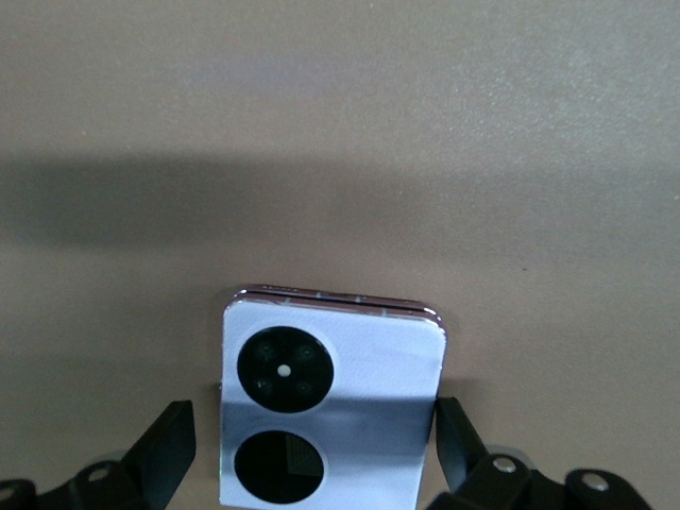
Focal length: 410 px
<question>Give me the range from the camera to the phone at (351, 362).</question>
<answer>around 13.3cm</answer>
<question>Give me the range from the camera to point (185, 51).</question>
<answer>around 12.8cm</answer>
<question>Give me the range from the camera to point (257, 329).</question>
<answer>around 13.2cm</answer>
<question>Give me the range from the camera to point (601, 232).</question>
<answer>around 13.5cm</answer>
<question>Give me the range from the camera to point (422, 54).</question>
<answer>around 12.5cm</answer>
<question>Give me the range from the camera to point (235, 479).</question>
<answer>around 14.8cm</answer>
